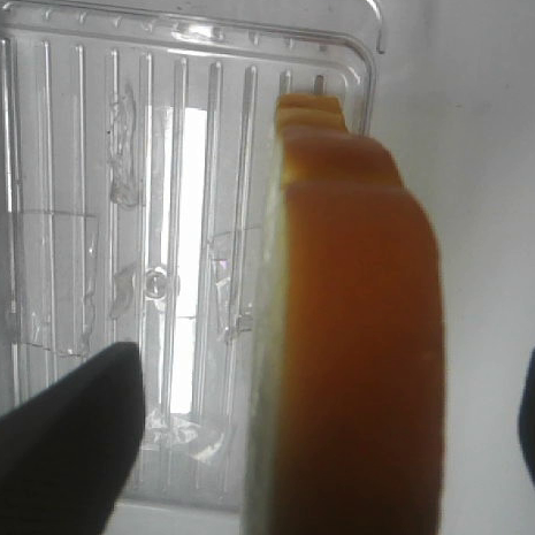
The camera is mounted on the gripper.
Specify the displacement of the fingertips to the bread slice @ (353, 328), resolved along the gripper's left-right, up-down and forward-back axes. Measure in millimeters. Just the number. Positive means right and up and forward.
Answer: 1, 40, -45
